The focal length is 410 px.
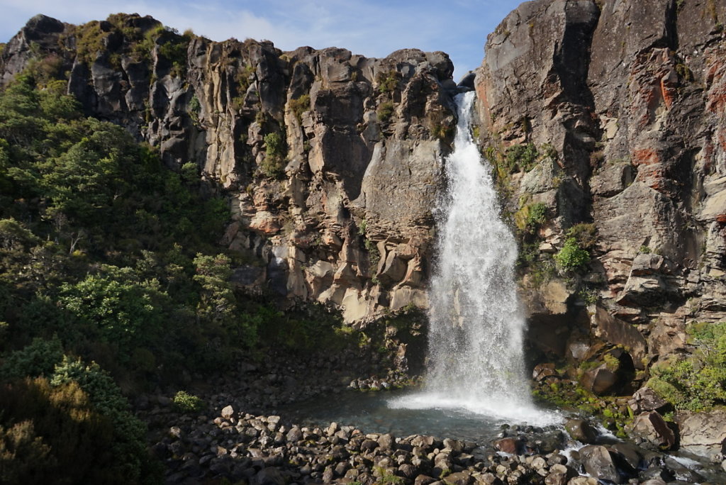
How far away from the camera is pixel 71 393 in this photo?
441 inches

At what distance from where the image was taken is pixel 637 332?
20750 mm

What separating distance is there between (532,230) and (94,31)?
39.7 meters

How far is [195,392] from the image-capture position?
1941 cm

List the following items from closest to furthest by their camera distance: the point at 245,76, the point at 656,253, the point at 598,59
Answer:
the point at 656,253, the point at 598,59, the point at 245,76

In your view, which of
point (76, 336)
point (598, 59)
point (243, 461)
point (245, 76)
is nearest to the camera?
point (243, 461)

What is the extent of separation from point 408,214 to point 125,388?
17.3 meters

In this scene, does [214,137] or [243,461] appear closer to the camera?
[243,461]

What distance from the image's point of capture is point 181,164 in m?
31.8

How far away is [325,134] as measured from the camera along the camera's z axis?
2770 centimetres

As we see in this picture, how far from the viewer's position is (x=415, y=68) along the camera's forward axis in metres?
29.5

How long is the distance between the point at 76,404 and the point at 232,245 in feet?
61.0

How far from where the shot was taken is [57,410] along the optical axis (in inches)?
407

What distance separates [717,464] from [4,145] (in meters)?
37.1

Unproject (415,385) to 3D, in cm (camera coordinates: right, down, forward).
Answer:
(307, 832, 2398)

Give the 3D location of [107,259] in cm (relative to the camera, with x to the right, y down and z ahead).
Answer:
(-1383, 90, 2230)

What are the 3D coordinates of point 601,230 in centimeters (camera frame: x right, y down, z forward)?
(1289, -63, 2227)

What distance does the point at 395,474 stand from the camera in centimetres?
1334

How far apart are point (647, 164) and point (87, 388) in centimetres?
2608

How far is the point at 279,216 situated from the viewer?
29000 mm

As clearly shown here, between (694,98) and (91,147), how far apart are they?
3545cm

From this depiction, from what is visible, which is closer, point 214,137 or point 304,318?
point 304,318

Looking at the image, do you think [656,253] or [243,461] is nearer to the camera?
[243,461]
